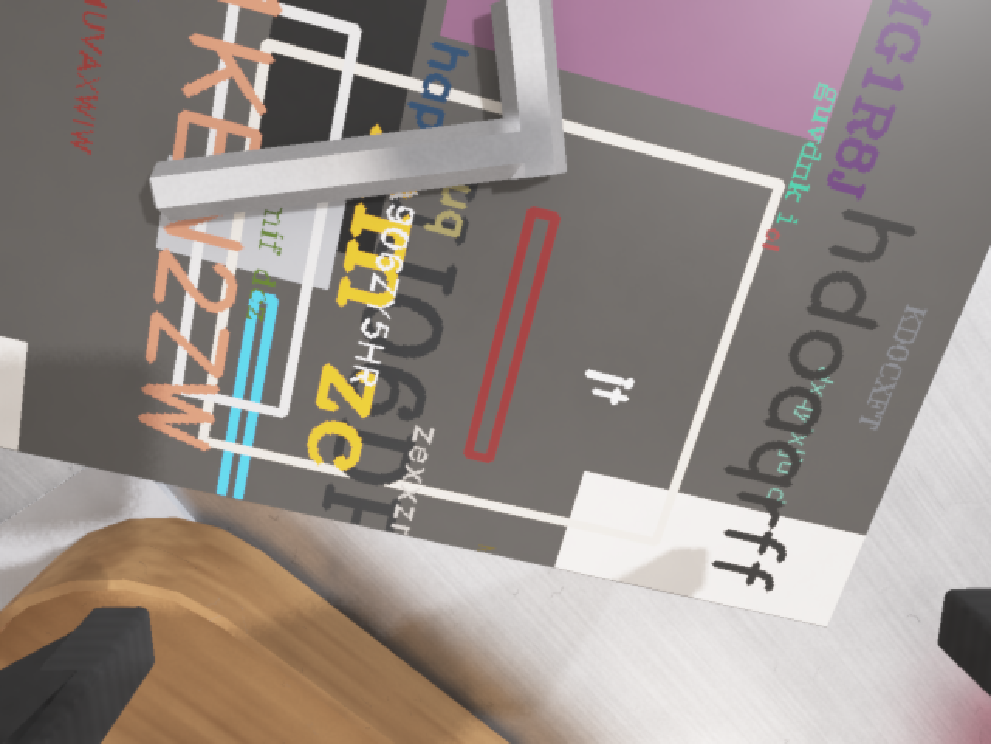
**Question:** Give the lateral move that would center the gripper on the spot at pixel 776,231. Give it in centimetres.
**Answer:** 4.2 centimetres to the right

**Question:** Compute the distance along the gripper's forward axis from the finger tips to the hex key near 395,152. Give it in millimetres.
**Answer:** 32 millimetres

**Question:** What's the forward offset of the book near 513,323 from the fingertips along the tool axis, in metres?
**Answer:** 0.041 metres

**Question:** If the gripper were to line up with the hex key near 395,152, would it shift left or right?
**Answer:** Left

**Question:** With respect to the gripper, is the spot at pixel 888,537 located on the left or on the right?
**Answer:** Right

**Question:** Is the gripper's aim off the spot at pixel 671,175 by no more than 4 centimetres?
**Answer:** No

